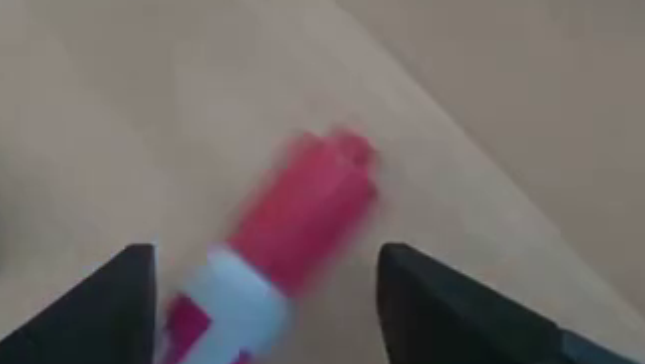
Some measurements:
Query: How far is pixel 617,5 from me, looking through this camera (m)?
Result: 0.136
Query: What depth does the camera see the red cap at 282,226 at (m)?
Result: 0.119
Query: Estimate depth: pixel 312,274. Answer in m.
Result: 0.121
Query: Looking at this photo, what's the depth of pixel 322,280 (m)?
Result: 0.122
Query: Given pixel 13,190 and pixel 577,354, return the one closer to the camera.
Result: pixel 577,354
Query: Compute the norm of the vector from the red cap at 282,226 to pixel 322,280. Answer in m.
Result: 0.013
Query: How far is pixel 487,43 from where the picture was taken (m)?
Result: 0.133
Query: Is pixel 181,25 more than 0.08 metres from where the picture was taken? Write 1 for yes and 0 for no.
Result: 1
